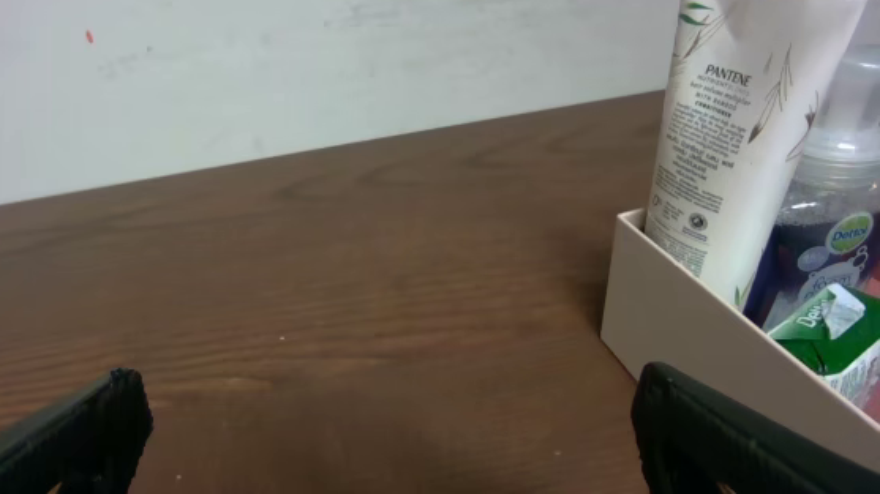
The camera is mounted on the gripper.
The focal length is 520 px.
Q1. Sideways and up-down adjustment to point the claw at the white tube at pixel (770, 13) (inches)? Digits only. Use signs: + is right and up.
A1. 6, 2

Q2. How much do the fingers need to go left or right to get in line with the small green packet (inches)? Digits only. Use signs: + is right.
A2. 7

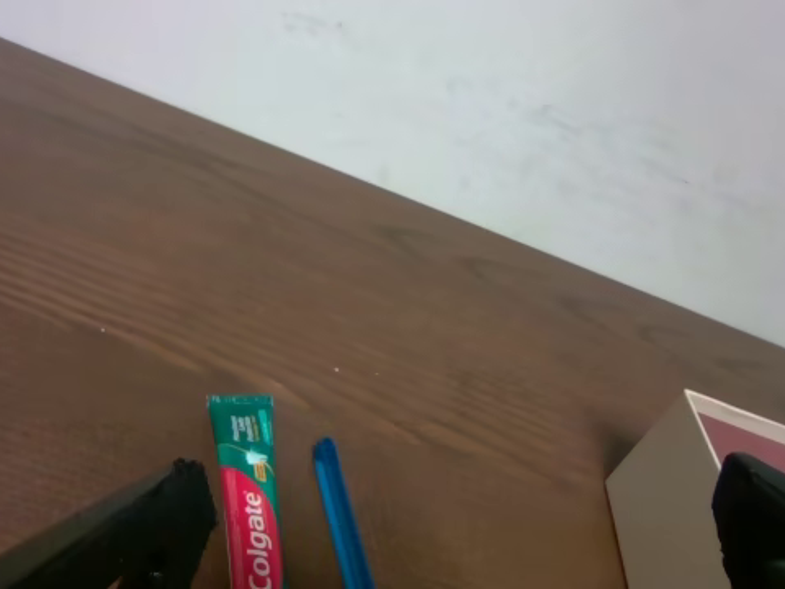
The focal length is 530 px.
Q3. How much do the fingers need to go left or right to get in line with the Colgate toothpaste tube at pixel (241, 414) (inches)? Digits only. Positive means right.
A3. -4

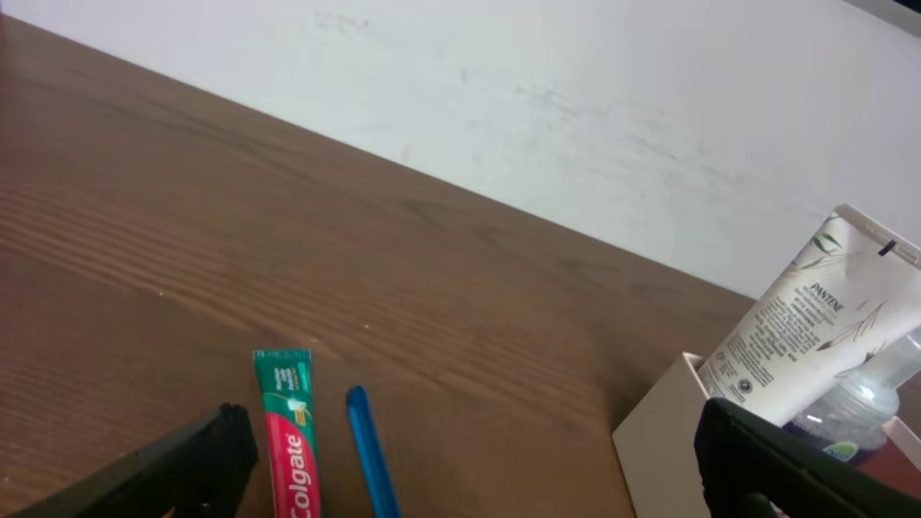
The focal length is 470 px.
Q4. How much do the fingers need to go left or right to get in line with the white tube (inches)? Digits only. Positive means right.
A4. 7

